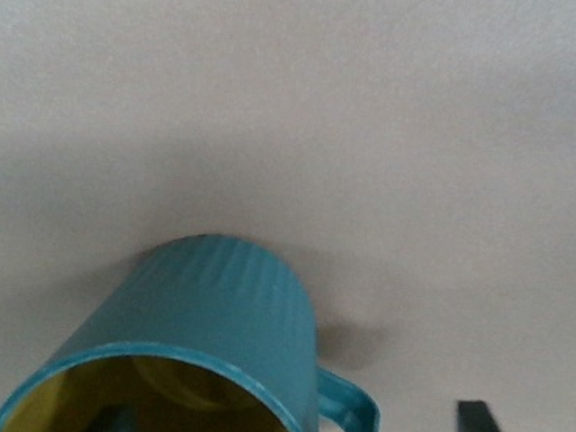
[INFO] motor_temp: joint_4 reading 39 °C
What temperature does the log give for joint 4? The log gives 39 °C for joint 4.
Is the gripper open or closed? It looks open
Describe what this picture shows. A blue mug with a yellowish inside lies on its side on a plain pale surface, with dark gripper tips just visible at the bottom edge.
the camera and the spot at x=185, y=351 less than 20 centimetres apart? yes
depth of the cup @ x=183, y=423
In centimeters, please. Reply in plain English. The range from the camera to the cup @ x=183, y=423 is 23.1 centimetres.
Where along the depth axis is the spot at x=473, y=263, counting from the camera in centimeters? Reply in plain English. The distance from the camera to the spot at x=473, y=263 is 23.4 centimetres.
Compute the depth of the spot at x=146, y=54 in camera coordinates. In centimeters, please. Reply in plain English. From where the picture was taken, the spot at x=146, y=54 is about 22.1 centimetres away.
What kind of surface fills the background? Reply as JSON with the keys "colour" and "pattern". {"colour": "light grey-beige", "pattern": "plain"}
